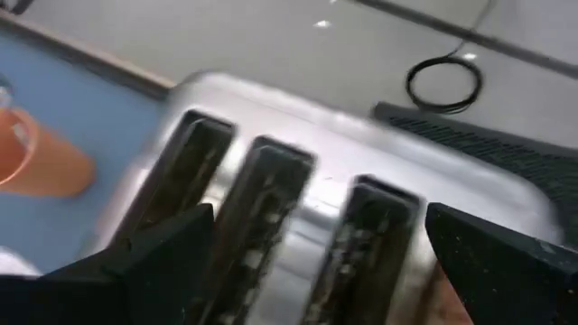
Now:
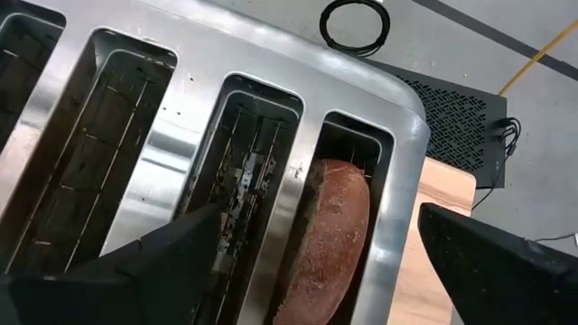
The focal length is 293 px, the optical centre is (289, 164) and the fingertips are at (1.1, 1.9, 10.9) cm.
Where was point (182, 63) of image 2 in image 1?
[324, 164]
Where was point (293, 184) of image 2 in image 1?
[421, 268]
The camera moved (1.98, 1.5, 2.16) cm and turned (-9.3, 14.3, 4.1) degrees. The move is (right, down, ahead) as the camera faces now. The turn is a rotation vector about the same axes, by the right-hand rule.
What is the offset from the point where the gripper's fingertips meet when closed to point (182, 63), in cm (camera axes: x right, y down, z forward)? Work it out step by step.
In image 1: (324, 164)
Lens distortion: small
With the camera's turn undone = (324, 164) rotated by (9.3, -14.3, -4.1) degrees = (249, 116)
Parallax in x = 249 − 182 = 67 px
Pixels from centre = 249 − 289 = -40 px
Depth = (focal length × move right − pixels from centre × move ahead) / parallax = (293 × 1.98 − (-40) × 2.16) / 67 = (580.14 − (-86.4)) / 67 = 666.54 / 67 = 9.9 cm
Right of the camera = (x − centre x) × depth / focal length = (182 − 289) × 9.9 / 293 = -3.6 cm
Down from the camera = (y − centre y) × depth / focal length = (63 − 164) × 9.9 / 293 = -3.4 cm
From the fingertips = (right, down, depth) − fingertips = (-3.6, -3.4, 9.9) − (1.1, 1.9, 10.9) = (-4.7, -5.3, -1.0) cm
Would closing now pinch that exact spot? no
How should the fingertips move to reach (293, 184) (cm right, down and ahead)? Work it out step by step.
In image 1: (421, 268)
Lens distortion: small
With the camera's turn undone = (421, 268) rotated by (9.3, -14.3, -4.1) degrees = (342, 205)
Parallax in x = 342 − 293 = 49 px
Pixels from centre = 342 − 289 = 53 px
Depth = (focal length × move right − pixels from centre × move ahead) / parallax = (293 × 1.98 − 53 × 2.16) / 49 = (580.14 − 114.48) / 49 = 465.66 / 49 = 9.5 cm
Right of the camera = (x − centre x) × depth / focal length = (293 − 289) × 9.5 / 293 = 0.1 cm
Down from the camera = (y − centre y) × depth / focal length = (184 − 164) × 9.5 / 293 = 0.6 cm
From the fingertips = (right, down, depth) − fingertips = (0.1, 0.6, 9.5) − (1.1, 1.9, 10.9) = (-1.0, -1.3, -1.4) cm
Would closing now pinch that exact spot? maybe
